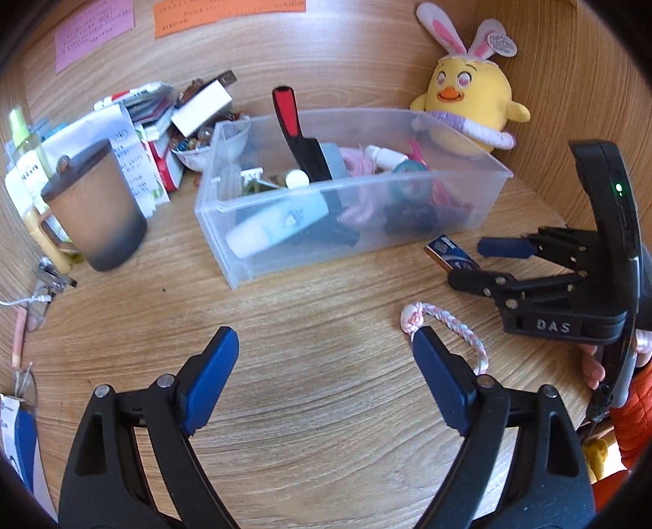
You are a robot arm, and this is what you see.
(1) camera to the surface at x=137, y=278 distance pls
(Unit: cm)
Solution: 19cm
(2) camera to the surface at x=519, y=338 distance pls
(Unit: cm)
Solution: 15cm
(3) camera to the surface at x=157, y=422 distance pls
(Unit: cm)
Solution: 5cm
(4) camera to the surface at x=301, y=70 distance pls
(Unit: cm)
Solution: 29cm
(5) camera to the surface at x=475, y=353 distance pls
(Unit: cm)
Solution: 15cm
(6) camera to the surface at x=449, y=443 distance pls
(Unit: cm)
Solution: 11cm
